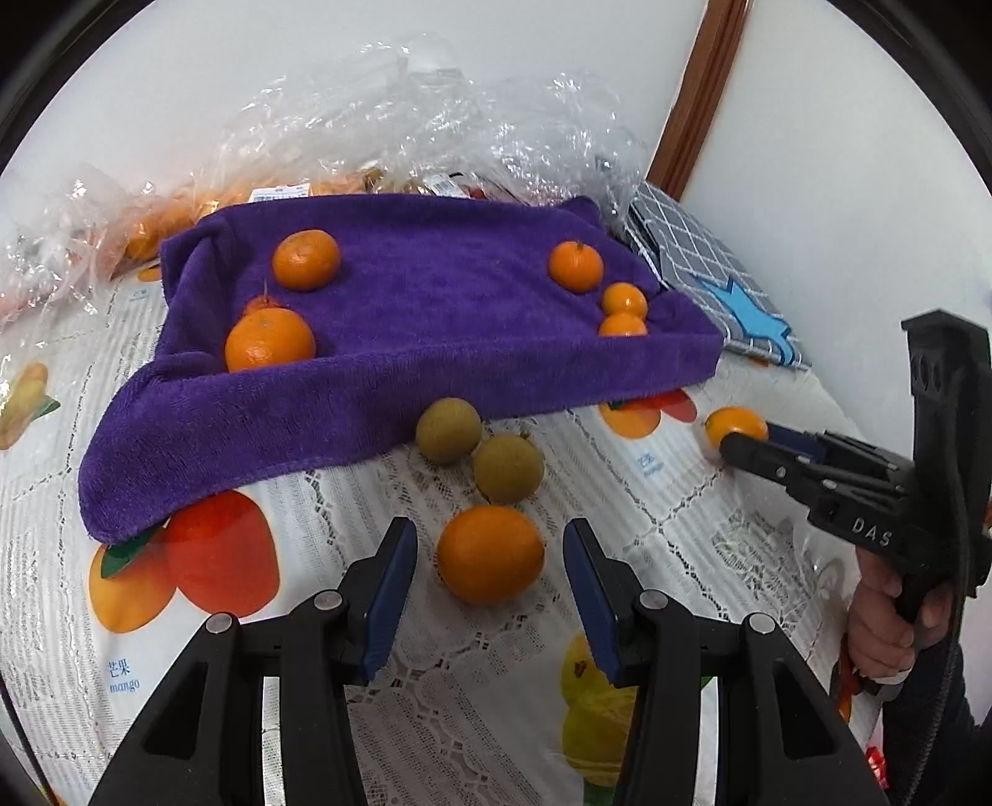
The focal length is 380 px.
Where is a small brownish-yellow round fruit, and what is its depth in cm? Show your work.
Position in the image: (449, 429)
Edges: (424, 455), (473, 406)
Size in pixels = √((473 − 424)² + (455 − 406)²) = 69 px
Actual size ≈ 2.6 cm
Distance = focal length × actual size / size in pixels = 380 × 2.6 / 69 = 14.3 cm
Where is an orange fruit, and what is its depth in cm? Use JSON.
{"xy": [490, 549], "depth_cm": 10.6}
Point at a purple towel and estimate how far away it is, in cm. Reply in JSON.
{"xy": [442, 301], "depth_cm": 22.3}
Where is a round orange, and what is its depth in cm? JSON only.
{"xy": [308, 258], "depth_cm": 18.2}
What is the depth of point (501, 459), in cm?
13.3
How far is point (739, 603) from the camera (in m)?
0.136
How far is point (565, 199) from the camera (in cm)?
35.2
